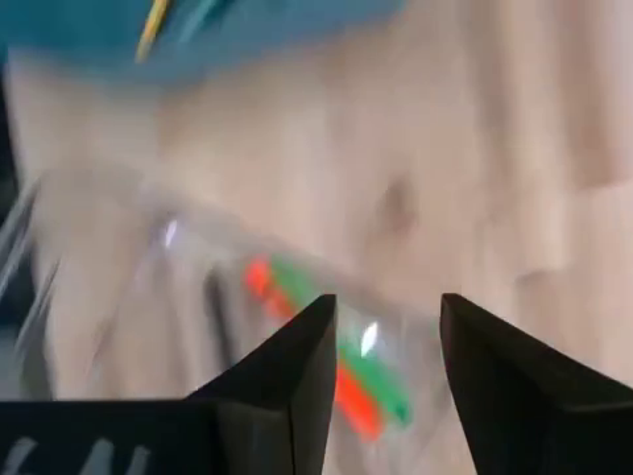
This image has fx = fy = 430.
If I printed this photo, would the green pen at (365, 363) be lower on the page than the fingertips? yes
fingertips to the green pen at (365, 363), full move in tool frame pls 0.2 cm left / 12.7 cm down / 14.8 cm forward
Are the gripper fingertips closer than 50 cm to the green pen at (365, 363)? yes
